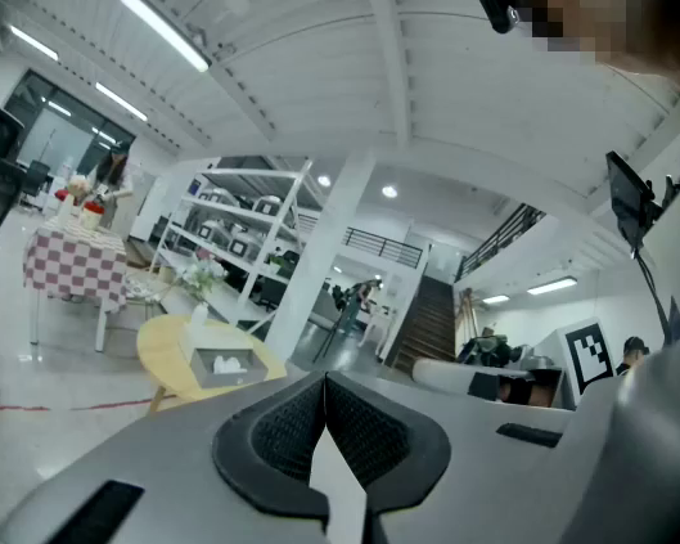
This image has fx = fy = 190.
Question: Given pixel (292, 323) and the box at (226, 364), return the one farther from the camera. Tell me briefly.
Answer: My answer is pixel (292, 323).

